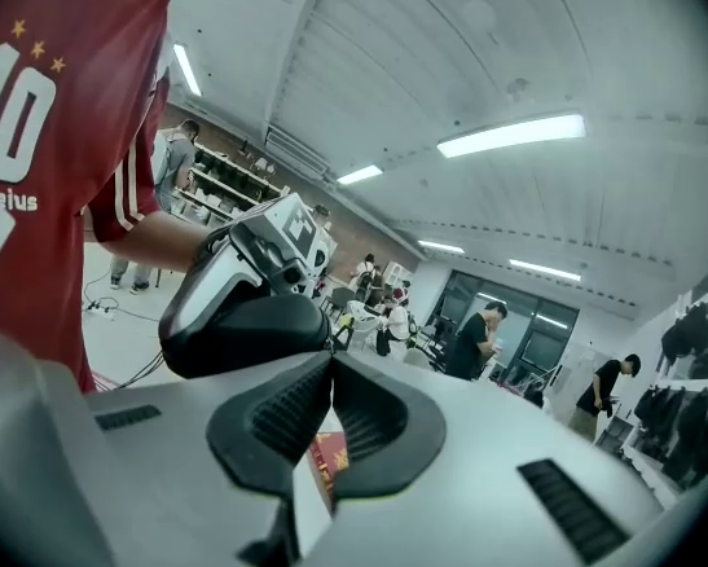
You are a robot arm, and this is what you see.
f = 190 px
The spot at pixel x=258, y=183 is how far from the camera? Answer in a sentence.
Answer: The spot at pixel x=258, y=183 is at a depth of 3.13 metres.
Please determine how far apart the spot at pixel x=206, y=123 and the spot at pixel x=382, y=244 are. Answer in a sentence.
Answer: Taking depth into account, the spot at pixel x=206, y=123 and the spot at pixel x=382, y=244 are 5.21 metres apart.
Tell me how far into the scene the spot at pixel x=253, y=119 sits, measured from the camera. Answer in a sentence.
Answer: The spot at pixel x=253, y=119 appears at a camera distance of 2.55 metres.
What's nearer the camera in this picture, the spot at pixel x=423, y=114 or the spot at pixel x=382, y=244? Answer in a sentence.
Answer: Looking at the spot at pixel x=423, y=114 and the spot at pixel x=382, y=244, what sits nearer the lens is the spot at pixel x=423, y=114.
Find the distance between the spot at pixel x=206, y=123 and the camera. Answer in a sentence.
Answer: The distance between the lens and the spot at pixel x=206, y=123 is 2.53 metres.
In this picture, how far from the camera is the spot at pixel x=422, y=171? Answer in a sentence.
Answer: The spot at pixel x=422, y=171 sits 2.49 metres from the camera.
